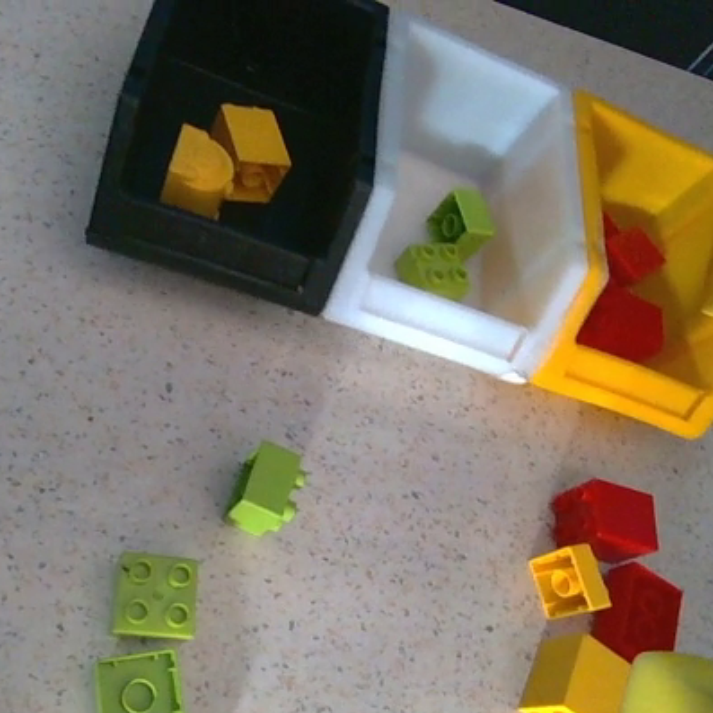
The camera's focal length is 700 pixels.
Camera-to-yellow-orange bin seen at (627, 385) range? 38.5 centimeters
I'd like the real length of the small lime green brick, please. 4.1 centimeters
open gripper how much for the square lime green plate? 3.2 centimeters
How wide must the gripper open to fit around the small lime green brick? 2.5 centimeters
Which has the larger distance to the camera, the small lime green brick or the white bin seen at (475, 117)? the white bin
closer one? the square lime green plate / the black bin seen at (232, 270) the square lime green plate
